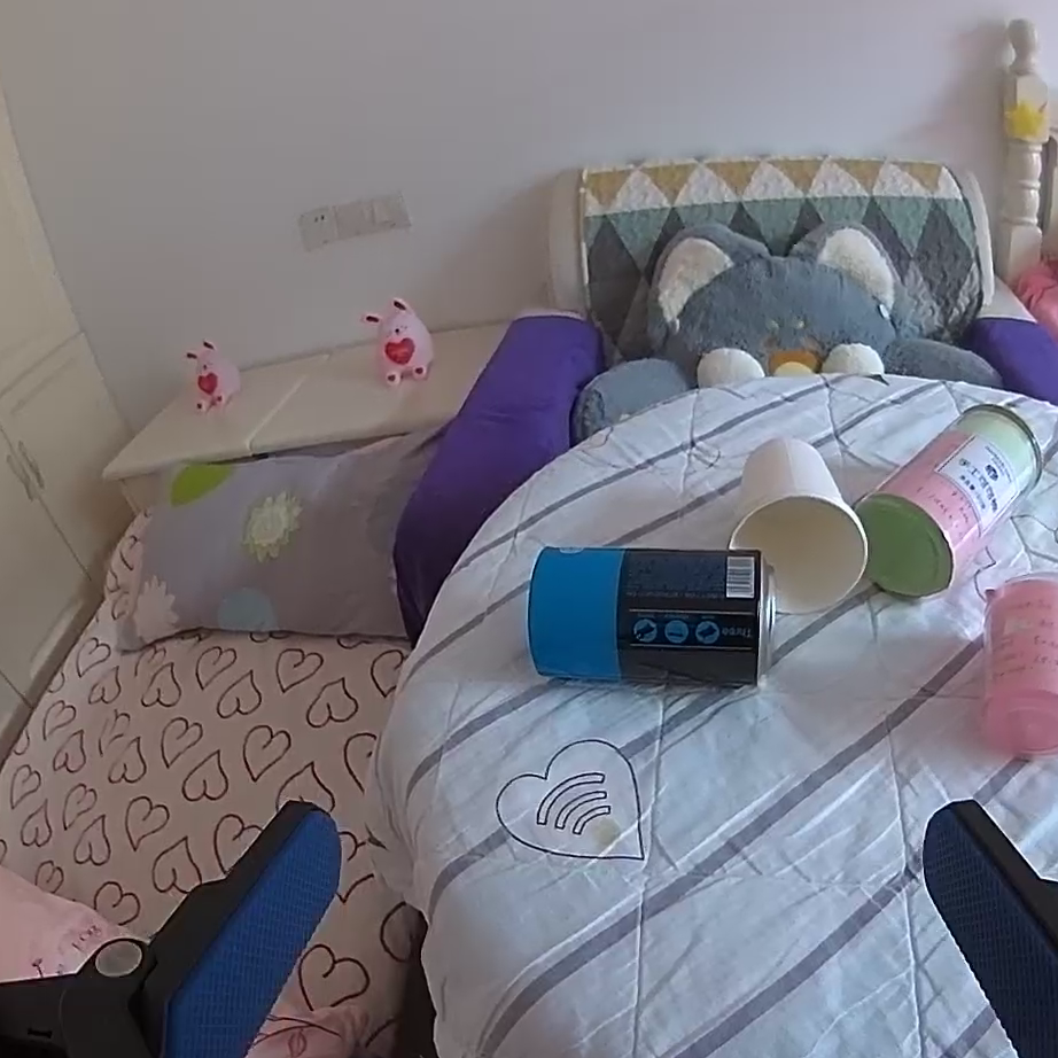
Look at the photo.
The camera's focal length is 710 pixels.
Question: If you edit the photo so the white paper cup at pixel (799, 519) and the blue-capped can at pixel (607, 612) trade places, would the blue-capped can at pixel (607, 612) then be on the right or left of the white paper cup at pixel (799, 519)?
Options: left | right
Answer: right

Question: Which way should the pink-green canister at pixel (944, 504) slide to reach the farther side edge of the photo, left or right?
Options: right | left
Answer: left

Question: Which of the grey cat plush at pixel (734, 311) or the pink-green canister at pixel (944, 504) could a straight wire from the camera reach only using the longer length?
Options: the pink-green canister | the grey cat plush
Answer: the grey cat plush

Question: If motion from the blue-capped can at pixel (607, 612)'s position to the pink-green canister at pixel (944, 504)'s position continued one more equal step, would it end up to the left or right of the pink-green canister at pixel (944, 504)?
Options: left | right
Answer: right

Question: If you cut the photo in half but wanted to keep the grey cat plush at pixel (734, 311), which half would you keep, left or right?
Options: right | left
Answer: right

